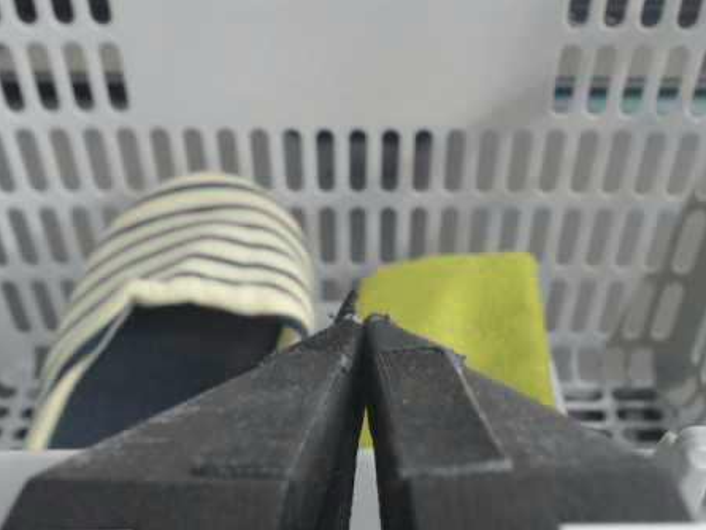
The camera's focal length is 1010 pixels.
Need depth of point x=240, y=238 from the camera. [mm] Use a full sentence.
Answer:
The camera is separated from point x=240, y=238 by 461 mm.
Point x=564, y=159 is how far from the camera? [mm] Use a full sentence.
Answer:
The distance between the lens and point x=564, y=159 is 523 mm.
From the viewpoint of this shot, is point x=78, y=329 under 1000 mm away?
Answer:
yes
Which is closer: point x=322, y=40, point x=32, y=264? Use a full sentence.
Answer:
For point x=322, y=40 versus point x=32, y=264, closer to the camera is point x=322, y=40.
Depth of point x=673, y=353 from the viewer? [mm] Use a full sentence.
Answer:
The camera's distance to point x=673, y=353 comes out to 576 mm.
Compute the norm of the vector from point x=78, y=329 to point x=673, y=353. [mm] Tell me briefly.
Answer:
Straight-line distance, point x=78, y=329 to point x=673, y=353: 337 mm.
